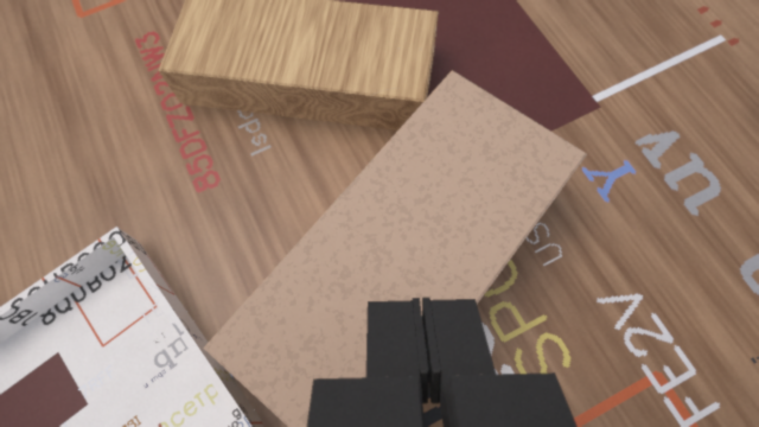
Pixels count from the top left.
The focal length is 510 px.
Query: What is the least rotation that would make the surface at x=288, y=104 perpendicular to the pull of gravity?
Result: 90 degrees
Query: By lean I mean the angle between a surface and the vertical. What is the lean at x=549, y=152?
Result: 90 degrees
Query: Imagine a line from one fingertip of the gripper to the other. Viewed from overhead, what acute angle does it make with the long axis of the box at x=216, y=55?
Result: 10 degrees
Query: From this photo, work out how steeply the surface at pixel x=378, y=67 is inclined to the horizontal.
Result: 0 degrees
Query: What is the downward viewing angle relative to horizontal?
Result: 68 degrees
